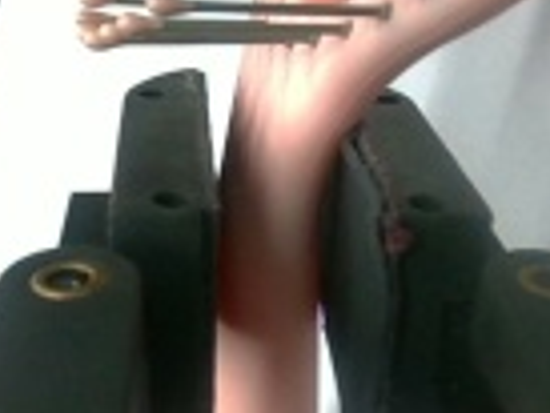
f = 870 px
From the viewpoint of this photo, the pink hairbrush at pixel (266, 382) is 10.0 centimeters away.
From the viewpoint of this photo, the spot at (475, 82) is 13.4 centimeters away.
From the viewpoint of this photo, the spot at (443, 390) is 9.1 centimeters away.
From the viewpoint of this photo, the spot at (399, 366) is 8.9 centimeters away.
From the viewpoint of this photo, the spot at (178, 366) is 8.9 centimeters away.
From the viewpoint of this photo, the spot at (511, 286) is 8.0 centimeters away.
